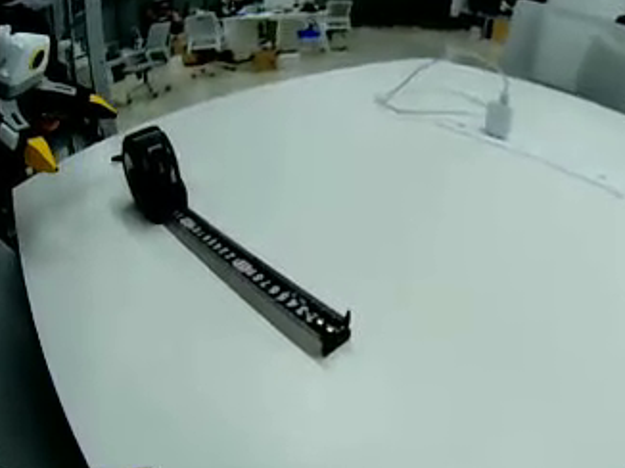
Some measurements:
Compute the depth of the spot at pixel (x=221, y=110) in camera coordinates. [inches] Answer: about 26.6 in
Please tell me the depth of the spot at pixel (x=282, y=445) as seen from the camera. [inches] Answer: about 7.4 in
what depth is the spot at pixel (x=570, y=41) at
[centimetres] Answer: about 90.1 cm
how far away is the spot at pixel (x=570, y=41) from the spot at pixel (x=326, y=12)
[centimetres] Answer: about 355.4 cm
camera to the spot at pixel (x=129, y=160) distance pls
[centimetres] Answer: about 38.4 cm
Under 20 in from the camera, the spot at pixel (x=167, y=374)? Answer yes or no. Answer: yes
